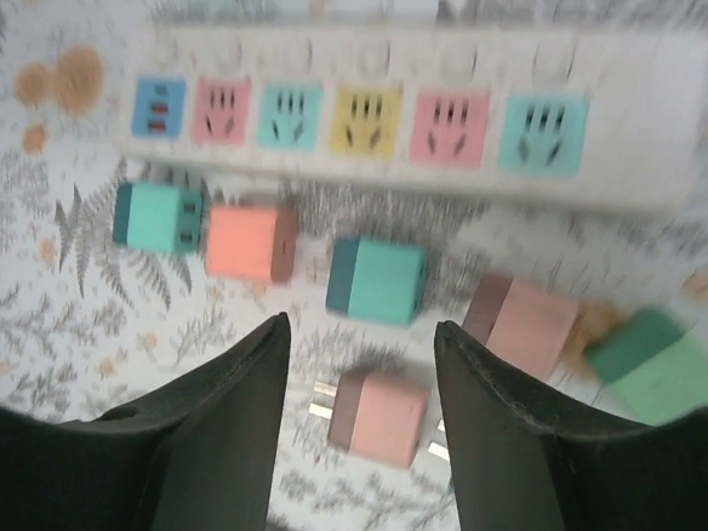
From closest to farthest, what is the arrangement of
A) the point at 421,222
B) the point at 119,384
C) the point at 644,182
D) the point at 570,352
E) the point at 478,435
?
the point at 478,435 → the point at 644,182 → the point at 570,352 → the point at 421,222 → the point at 119,384

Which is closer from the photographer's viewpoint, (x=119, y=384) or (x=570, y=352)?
(x=570, y=352)

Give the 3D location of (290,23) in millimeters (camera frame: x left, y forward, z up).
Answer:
(37, 282, 143)

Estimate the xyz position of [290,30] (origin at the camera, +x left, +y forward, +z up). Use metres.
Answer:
(0.033, 0.249, 0.122)

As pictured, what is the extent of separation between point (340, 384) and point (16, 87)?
0.325m

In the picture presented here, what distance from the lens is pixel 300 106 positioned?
0.246 metres

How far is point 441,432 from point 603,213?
0.457 feet

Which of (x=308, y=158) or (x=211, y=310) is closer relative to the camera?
(x=308, y=158)

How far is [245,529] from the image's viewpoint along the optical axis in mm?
98

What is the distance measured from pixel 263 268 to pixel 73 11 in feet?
0.802

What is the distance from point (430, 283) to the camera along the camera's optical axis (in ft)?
0.841

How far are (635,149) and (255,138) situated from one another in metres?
0.182

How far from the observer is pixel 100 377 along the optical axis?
331 mm

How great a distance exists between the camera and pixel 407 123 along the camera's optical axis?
22.9cm

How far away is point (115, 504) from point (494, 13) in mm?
267

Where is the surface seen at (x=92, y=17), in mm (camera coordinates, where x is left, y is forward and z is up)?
(179, 331, 170)

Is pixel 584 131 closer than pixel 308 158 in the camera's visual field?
Yes

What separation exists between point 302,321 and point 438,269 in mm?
85

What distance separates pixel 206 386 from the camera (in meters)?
0.092

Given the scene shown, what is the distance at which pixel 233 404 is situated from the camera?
9.0cm

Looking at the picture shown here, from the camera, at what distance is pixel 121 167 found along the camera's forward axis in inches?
12.72

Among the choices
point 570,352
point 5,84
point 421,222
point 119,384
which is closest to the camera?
point 570,352

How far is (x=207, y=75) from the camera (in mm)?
265
